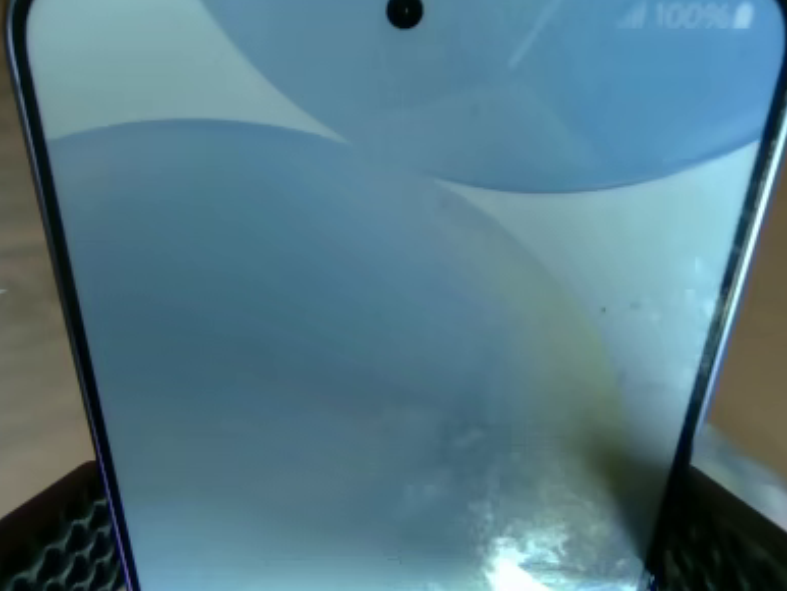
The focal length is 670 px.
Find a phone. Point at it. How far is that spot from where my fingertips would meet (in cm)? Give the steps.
Where the fingertips would meet: at (364, 500), depth ≈ 9.5 cm
Phone: at (406, 153), depth ≈ 6.7 cm
Forward = object depth − fingertip depth = 6.7 − 9.5 = -2.8 cm
Right of the fingertips ≈ 0.5 cm
Down from the fingertips ≈ -4.5 cm
Total distance = √(forward² + right² + down²) = √((-2.8)² + 0.5² + (-4.5)²) = 5.3 cm
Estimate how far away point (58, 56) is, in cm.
6.2
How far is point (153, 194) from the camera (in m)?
0.07
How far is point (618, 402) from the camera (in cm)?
7.9
